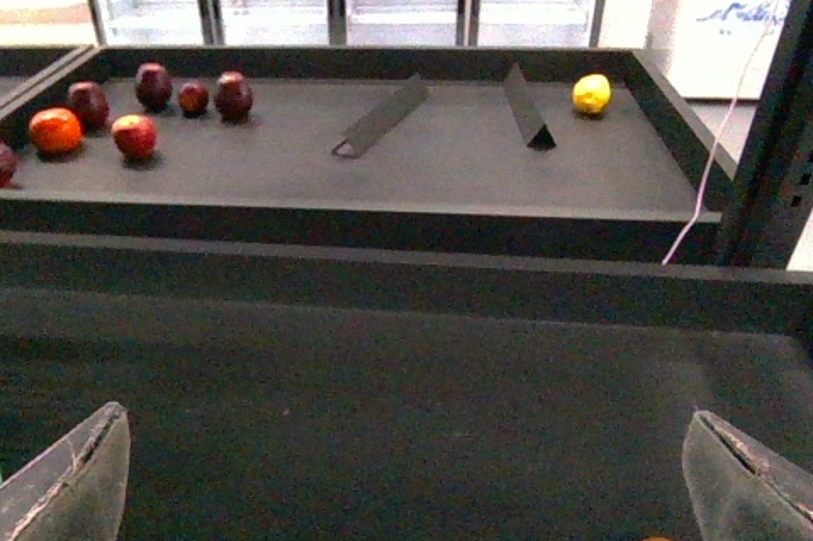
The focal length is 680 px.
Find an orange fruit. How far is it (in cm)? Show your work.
Pixel: (53, 128)
Edge pixels: (29, 130), (82, 130)
Size in the image = 82 - 29 = 53 px
True size: about 8.3 cm
Depth = focal length * true size / size in the image = 680 * 8.3 / 53 = 106.5 cm
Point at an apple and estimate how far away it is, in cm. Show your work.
Pixel: (133, 133)
Edge pixels: (114, 137), (156, 137)
Size in the image = 156 - 114 = 42 px
True size: about 6.6 cm
Depth = focal length * true size / size in the image = 680 * 6.6 / 42 = 106.9 cm
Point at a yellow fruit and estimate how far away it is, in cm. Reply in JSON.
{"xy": [593, 87], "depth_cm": 119.7}
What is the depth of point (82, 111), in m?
1.19
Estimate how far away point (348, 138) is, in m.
1.09
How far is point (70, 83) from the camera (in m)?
1.31
